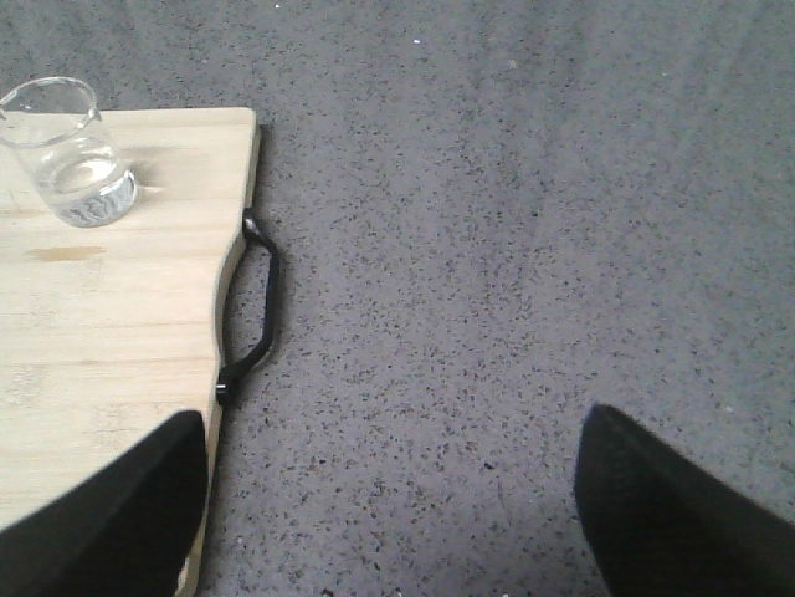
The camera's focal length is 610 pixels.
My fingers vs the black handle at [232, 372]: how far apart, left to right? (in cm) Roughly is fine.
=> I'd say 8 cm to the left.
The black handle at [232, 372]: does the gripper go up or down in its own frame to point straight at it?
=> You'd move down.
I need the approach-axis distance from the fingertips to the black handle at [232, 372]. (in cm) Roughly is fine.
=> The black handle at [232, 372] is 15 cm ahead.
